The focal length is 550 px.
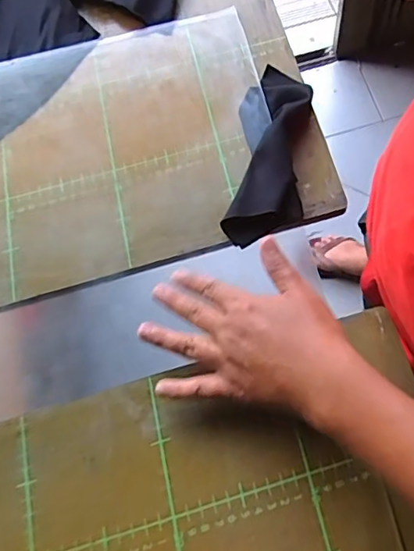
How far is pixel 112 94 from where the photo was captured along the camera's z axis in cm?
54.0

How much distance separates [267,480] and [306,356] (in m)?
0.11

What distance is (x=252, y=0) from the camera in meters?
0.55

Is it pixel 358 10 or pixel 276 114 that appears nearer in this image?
pixel 276 114

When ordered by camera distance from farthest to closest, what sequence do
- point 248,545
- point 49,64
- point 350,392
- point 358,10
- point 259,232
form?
point 358,10 > point 49,64 > point 259,232 > point 248,545 > point 350,392

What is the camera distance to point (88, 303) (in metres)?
0.50

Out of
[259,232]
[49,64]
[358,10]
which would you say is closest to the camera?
[259,232]

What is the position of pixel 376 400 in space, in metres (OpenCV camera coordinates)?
(0.110, 0.078, 0.370)

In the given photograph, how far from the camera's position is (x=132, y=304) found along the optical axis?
489 millimetres

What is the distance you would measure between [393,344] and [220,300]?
0.470 feet

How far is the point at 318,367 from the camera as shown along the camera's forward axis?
0.39 meters

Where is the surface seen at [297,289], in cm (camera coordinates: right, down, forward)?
(7.0, 0.8, 42.6)

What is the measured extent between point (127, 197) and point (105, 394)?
0.17m

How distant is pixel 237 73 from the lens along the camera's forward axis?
0.53 metres

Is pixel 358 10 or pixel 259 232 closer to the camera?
pixel 259 232

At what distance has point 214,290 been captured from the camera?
0.46m

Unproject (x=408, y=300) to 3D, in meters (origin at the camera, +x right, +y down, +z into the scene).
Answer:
(0.143, 0.017, 0.386)

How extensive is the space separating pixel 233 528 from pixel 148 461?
0.08 m

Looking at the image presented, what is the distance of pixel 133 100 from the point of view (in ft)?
1.76

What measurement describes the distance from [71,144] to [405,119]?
1.043 feet

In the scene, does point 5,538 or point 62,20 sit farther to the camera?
point 62,20

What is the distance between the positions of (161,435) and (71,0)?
17.80 inches

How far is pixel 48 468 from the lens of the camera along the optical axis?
47.2 cm
